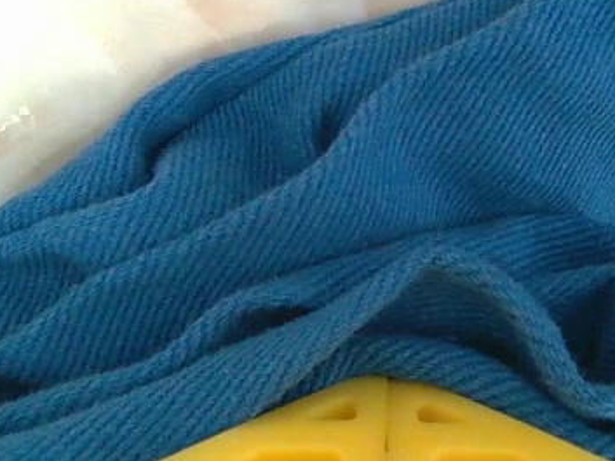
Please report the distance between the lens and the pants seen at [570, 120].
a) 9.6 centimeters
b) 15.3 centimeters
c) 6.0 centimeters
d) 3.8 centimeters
a)
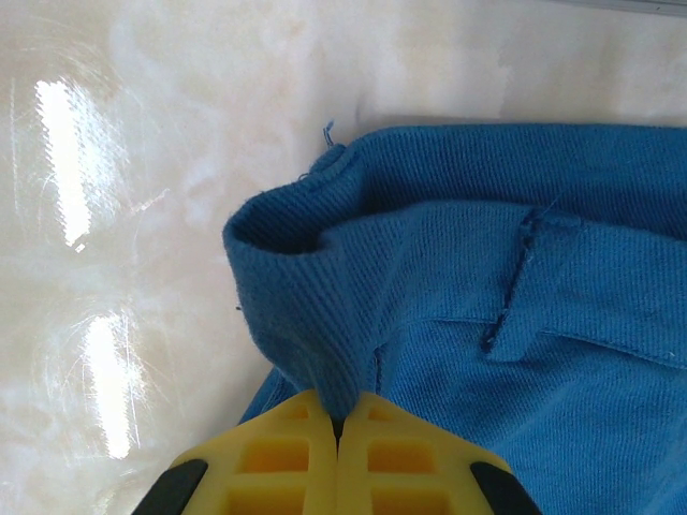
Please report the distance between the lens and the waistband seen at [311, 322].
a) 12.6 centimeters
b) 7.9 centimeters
b)
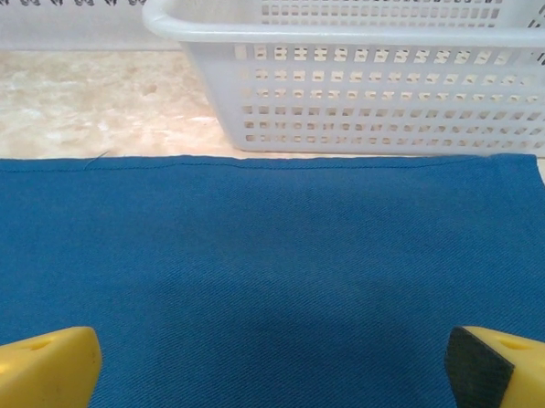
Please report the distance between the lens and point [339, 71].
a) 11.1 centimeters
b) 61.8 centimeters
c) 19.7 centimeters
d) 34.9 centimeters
c)
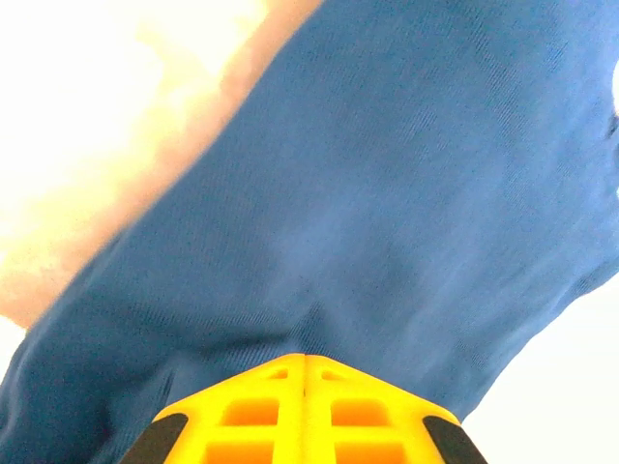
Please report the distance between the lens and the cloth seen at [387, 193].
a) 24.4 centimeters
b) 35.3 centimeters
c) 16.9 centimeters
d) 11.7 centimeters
c)
